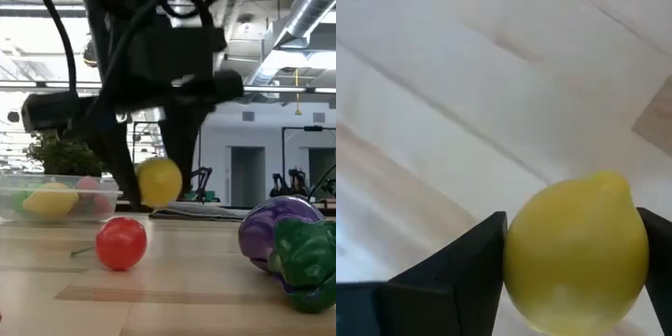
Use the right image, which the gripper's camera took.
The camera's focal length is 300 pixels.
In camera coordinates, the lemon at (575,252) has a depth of 0.077 m.
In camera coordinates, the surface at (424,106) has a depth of 0.159 m.
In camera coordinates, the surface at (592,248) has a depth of 0.076 m.
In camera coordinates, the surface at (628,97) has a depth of 0.117 m.
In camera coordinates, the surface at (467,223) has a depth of 0.179 m.
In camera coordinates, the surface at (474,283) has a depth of 0.070 m.
